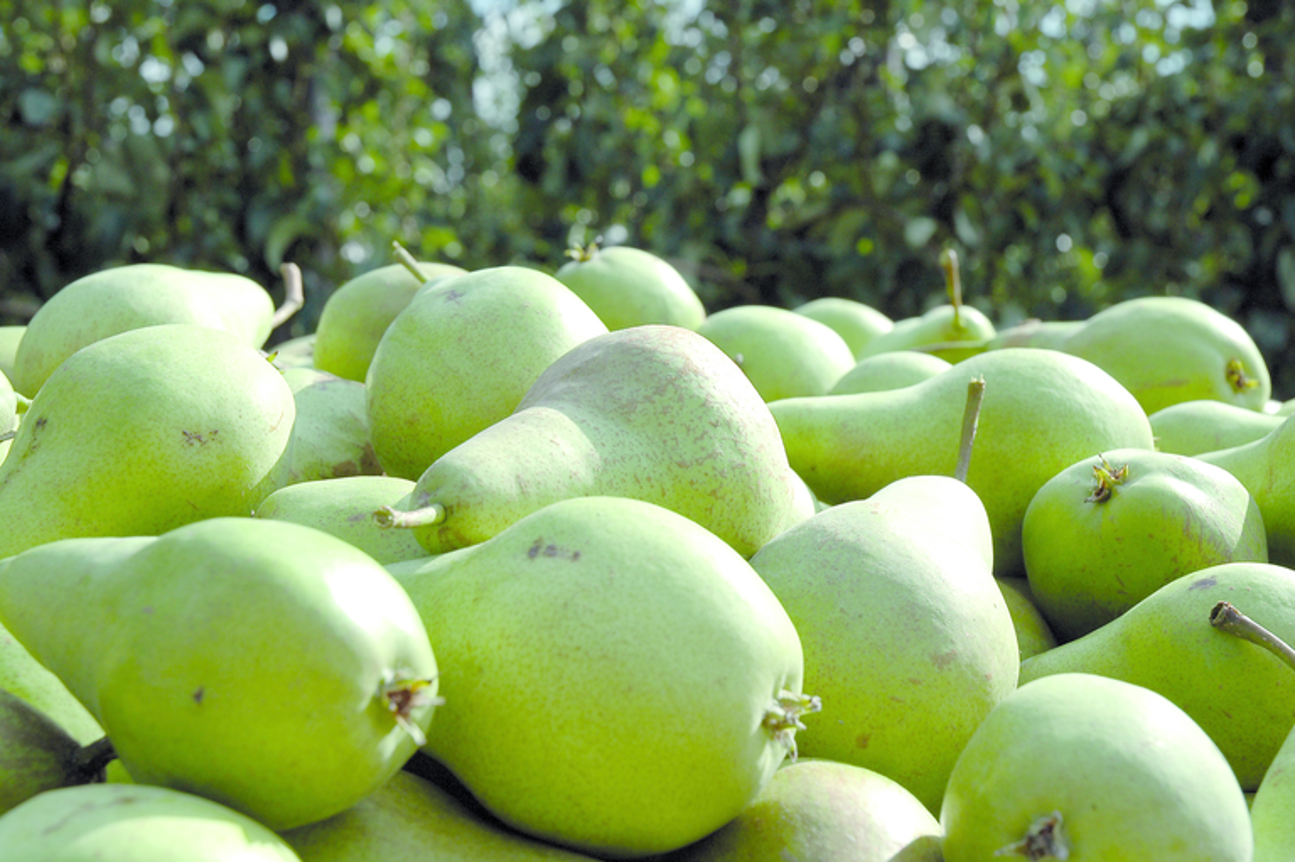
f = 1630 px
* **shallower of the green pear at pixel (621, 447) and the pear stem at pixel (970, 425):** green pear
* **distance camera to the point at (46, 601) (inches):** 13
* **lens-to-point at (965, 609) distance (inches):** 15
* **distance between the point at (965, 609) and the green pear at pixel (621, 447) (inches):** 4
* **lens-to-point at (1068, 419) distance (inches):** 19
